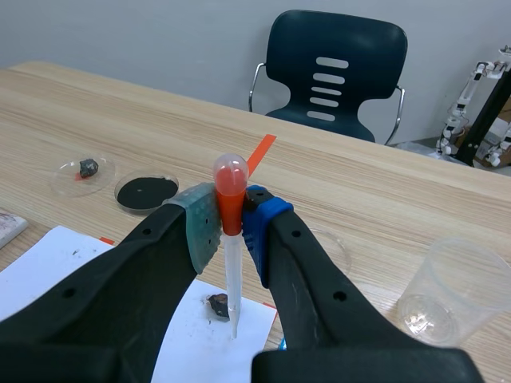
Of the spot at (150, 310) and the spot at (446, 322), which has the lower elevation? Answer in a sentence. The spot at (446, 322) is lower.
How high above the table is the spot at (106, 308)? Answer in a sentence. Its height is 0.261 m.
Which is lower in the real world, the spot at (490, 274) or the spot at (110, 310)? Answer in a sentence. The spot at (490, 274) is lower.
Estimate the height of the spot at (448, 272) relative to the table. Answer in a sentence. It's 0.066 m up.
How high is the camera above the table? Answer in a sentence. The camera is at 0.322 m.
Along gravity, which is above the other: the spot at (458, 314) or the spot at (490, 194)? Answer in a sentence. The spot at (458, 314) is higher.
